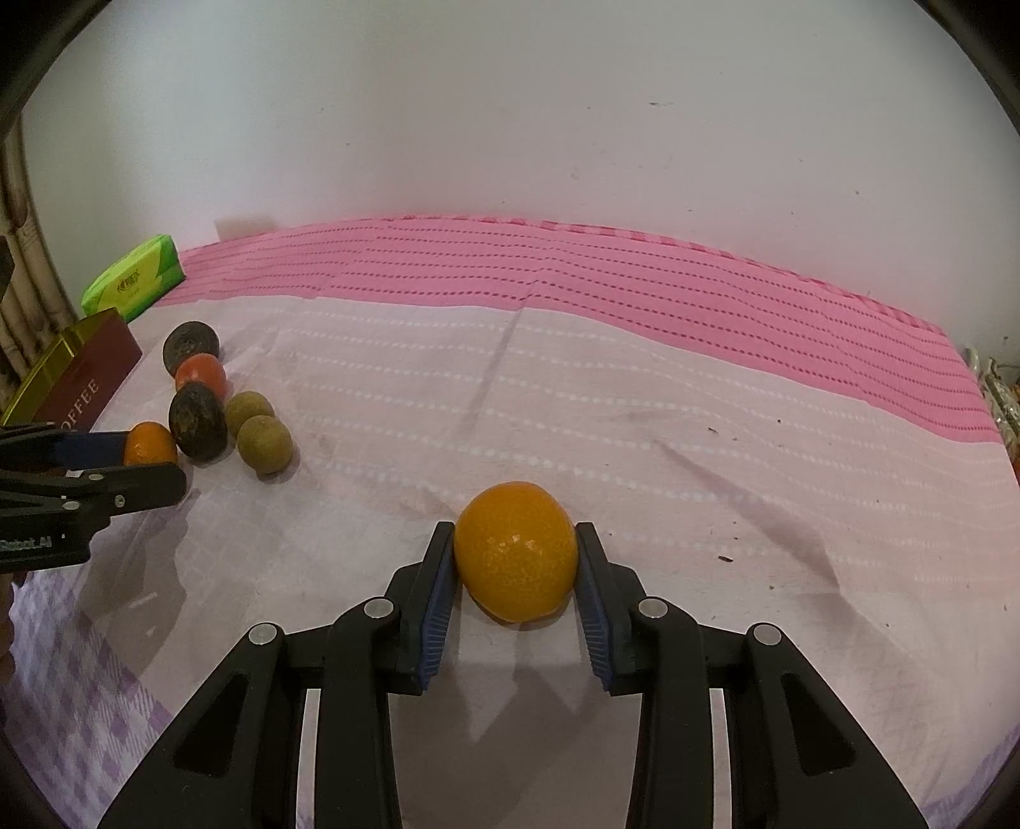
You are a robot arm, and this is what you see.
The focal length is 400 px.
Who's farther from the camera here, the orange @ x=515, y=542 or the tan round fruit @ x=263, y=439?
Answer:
The tan round fruit.
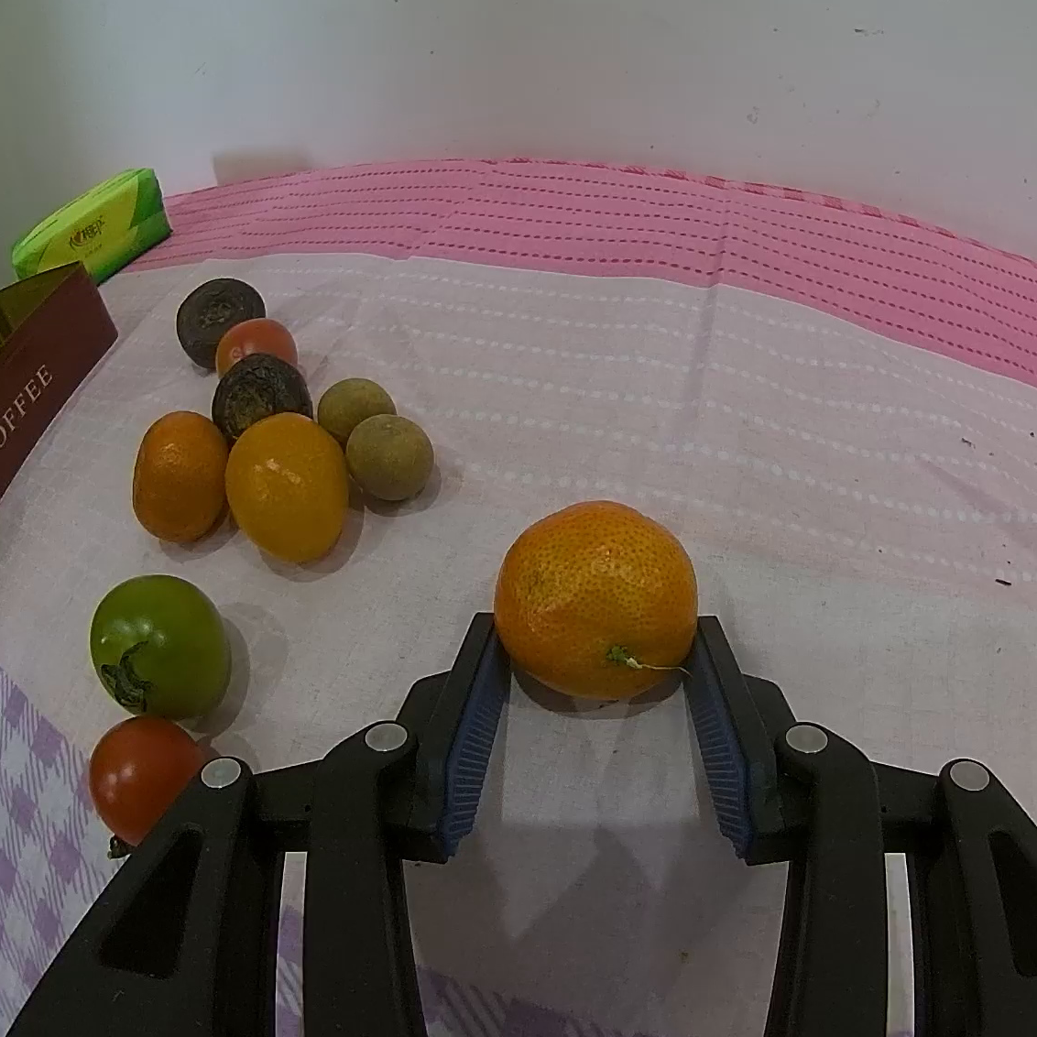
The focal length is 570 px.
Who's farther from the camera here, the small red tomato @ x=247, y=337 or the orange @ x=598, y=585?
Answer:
The small red tomato.
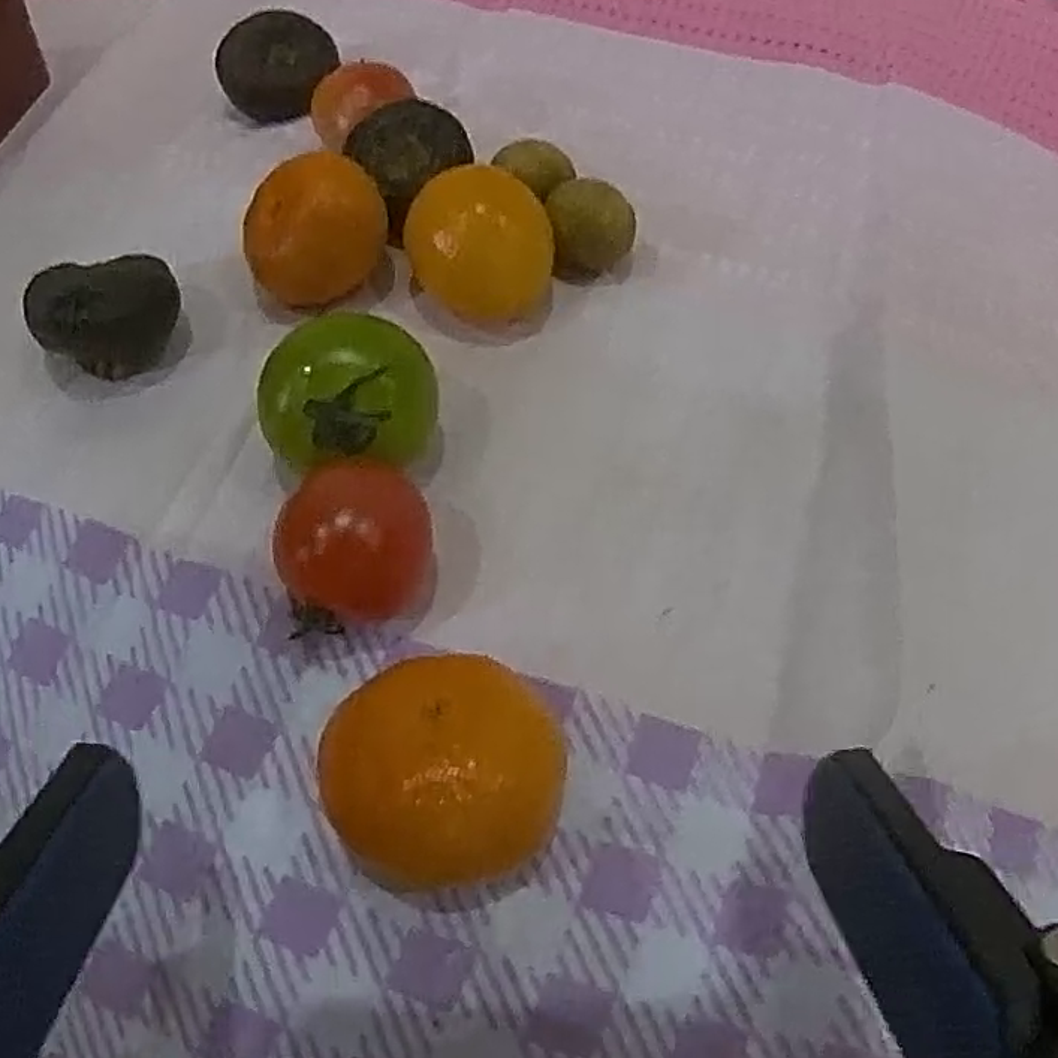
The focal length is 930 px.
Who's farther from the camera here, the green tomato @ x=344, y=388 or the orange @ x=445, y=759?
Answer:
The green tomato.
